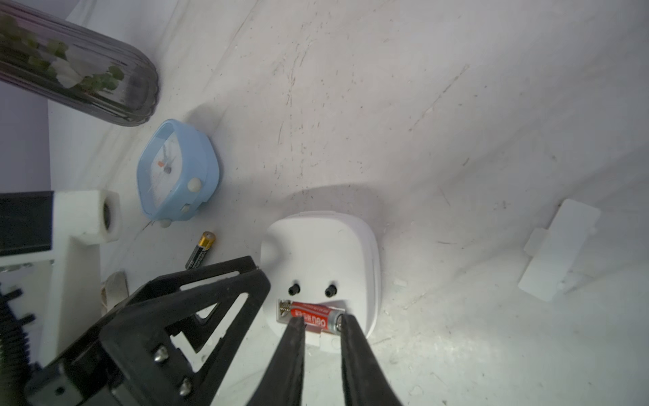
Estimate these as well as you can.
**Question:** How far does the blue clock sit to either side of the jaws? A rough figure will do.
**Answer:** Left: 0.17 m.

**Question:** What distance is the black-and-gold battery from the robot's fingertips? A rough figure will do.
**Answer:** 0.20 m.

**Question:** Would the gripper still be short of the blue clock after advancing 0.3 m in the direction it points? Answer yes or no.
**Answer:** No.

